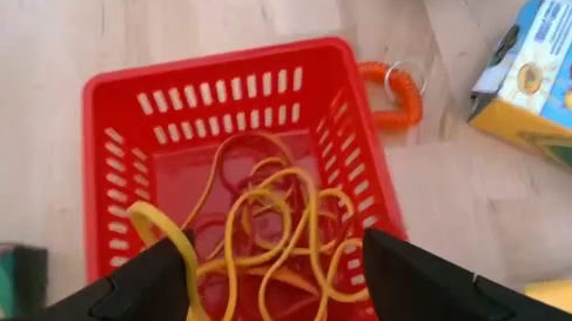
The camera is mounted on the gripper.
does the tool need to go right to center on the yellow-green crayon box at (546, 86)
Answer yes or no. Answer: Yes.
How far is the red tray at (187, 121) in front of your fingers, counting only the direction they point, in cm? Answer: About 9cm.
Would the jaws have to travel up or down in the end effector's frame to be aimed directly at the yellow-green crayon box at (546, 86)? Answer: Up.
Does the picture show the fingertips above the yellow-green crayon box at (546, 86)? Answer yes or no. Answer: No.
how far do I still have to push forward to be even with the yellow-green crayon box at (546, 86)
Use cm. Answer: About 9cm.
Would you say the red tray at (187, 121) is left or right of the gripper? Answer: Left.
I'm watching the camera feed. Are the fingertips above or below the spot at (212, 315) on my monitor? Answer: Above.
